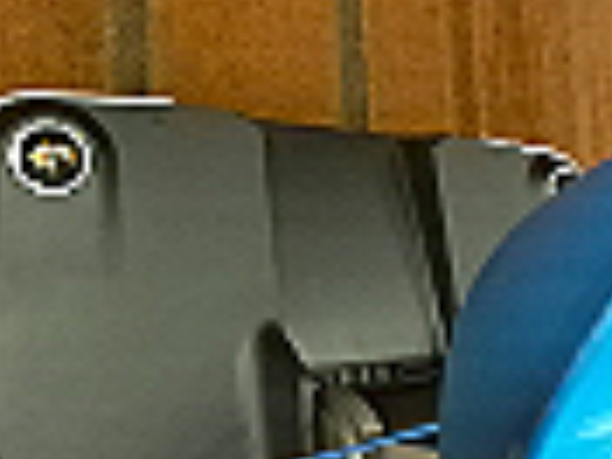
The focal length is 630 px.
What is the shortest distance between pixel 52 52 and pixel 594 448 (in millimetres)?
764

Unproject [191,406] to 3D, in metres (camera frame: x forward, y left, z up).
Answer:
(0.463, 0.083, -0.130)

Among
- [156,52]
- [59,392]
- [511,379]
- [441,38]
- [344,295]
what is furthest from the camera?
[441,38]

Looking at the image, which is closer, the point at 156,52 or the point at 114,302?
the point at 114,302

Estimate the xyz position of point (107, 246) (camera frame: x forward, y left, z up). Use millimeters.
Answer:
(477, 146, -13)

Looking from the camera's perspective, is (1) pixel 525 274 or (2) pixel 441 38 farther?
(2) pixel 441 38

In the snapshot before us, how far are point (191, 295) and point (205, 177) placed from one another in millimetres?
99

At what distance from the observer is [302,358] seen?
18.82 inches

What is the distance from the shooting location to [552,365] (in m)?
0.098

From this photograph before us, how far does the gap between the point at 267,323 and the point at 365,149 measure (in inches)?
9.19

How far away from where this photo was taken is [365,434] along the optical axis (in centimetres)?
41.4

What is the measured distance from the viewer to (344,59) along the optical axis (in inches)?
38.42

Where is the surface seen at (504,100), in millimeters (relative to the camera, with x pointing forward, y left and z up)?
(1134, -360, 233)

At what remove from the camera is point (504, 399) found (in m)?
0.109

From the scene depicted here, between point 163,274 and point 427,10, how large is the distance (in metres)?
0.777

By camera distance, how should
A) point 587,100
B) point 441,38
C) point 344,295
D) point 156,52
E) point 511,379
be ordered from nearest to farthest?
point 511,379
point 344,295
point 156,52
point 441,38
point 587,100

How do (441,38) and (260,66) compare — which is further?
(441,38)

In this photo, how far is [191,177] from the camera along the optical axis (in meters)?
0.518

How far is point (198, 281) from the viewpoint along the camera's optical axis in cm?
49.6

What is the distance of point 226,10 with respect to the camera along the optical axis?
0.889m

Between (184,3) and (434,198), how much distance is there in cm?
45.3

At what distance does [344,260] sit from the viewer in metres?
0.590

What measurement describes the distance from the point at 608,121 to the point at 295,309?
99.9cm
